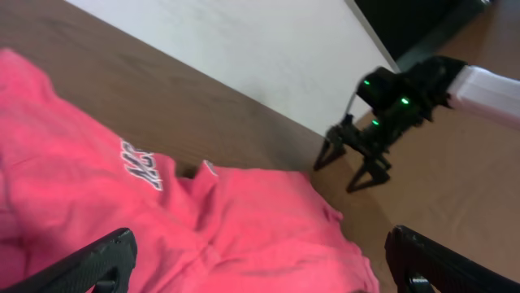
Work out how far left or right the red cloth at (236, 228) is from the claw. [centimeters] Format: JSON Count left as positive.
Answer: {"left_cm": 3.6}
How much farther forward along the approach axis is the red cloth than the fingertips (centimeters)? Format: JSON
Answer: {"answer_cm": 20.7}
